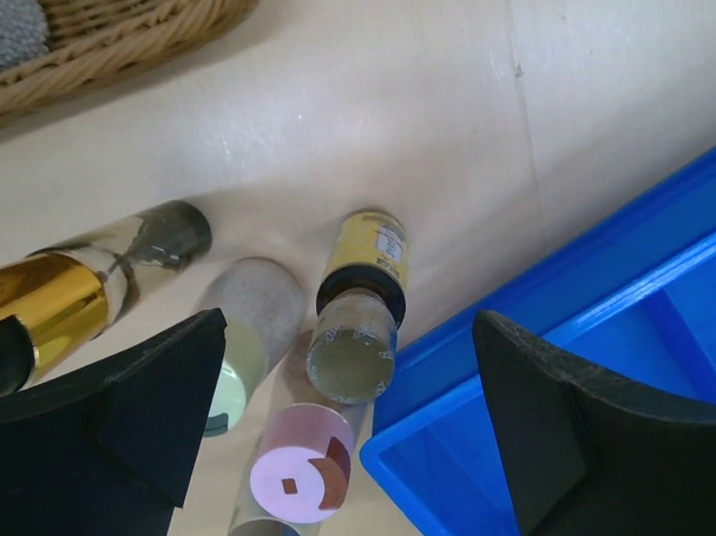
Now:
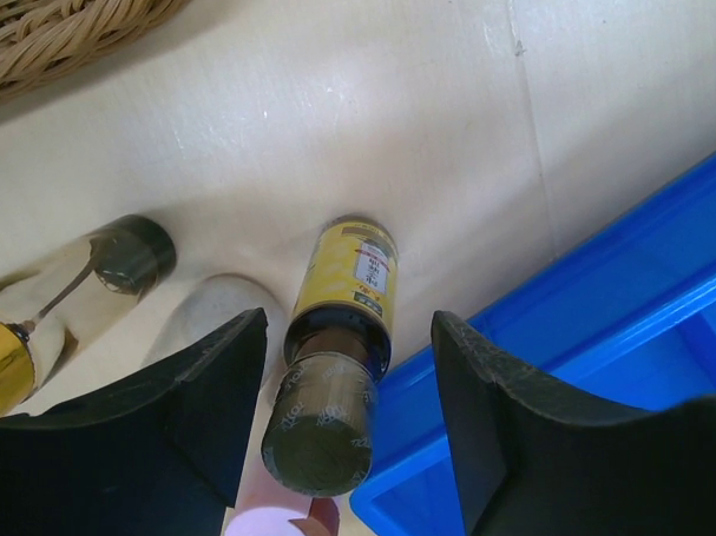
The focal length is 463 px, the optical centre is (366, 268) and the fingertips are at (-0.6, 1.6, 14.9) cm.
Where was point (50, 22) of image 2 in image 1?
[138, 30]
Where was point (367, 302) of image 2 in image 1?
[387, 266]
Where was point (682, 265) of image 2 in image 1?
[652, 252]
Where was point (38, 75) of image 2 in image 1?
[112, 75]
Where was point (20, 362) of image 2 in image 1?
[97, 302]
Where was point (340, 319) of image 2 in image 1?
[366, 274]
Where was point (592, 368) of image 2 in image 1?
[572, 336]
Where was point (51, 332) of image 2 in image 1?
[117, 285]
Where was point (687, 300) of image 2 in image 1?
[653, 277]
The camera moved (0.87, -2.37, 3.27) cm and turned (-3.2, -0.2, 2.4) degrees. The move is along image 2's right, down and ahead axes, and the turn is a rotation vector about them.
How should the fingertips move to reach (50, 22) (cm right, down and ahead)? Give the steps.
Match in image 1: (138, 30)
Lens distortion: small
Without the rotation = (138, 30) rotated by (3.2, 0.2, -2.4) degrees = (122, 7)
Shift in x = 122 - 50 = 72 px
Pixels from centre = 122 - 366 = -244 px
Depth = (focal length * move right - pixels from centre * move ahead) / shift = (463 * 0.87 - (-244) * 3.27) / 72 = (402.81 - (-797.88)) / 72 = 1200.69 / 72 = 16.7 cm
Right of the camera ≈ -11.6 cm
Down from the camera ≈ -9.0 cm
From the fingertips = (right, down, depth) - fingertips = (-11.6, -9.0, 16.7) - (-0.6, 1.6, 14.9) = (-11.0, -10.6, 1.8) cm
Between the fingers? no
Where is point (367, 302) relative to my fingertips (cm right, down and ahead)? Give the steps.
Match in image 1: (387, 266)
Lens distortion: small
Without the rotation = (387, 266) rotated by (3.2, 0.2, -2.4) degrees = (388, 239)
Shift in y = 239 - 302 = -63 px
Pixels from centre = 239 - 268 = -29 px
Depth = (focal length * move down - pixels from centre * move ahead) / shift = (463 * (-2.37) - (-29) * 3.27) / (-63) = (-1097.31 - (-94.83)) / (-63) = -1002.48 / (-63) = 15.9 cm
Right of the camera = (x - centre x) * depth / focal length = (367 - 366) * 15.9 / 463 = 0.0 cm
Down from the camera = (y - centre y) * depth / focal length = (302 - 268) * 15.9 / 463 = 1.2 cm
From the fingertips = (right, down, depth) - fingertips = (0.0, 1.2, 15.9) - (-0.6, 1.6, 14.9) = (0.6, -0.4, 1.0) cm
Between the fingers? maybe
